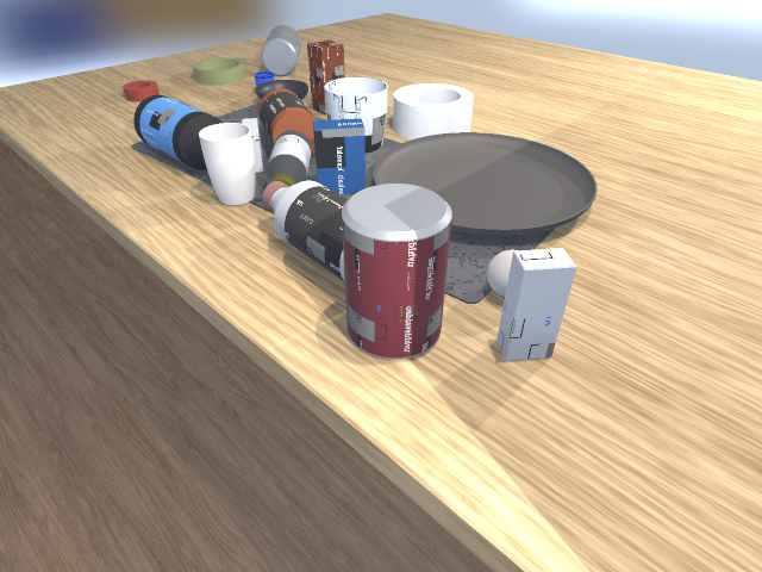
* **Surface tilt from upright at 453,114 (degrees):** 0°
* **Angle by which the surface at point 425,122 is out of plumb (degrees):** 0°
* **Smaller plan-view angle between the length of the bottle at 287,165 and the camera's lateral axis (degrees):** 88°
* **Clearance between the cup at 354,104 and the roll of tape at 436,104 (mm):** 27 millimetres
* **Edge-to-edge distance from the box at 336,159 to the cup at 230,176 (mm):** 65 millimetres
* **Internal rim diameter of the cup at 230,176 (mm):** 50 millimetres
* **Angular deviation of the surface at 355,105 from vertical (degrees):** 1°
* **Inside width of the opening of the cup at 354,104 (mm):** 77 millimetres
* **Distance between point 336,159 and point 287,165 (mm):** 53 millimetres
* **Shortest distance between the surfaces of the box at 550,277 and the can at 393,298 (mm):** 43 millimetres
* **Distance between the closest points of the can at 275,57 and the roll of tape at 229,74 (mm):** 34 millimetres
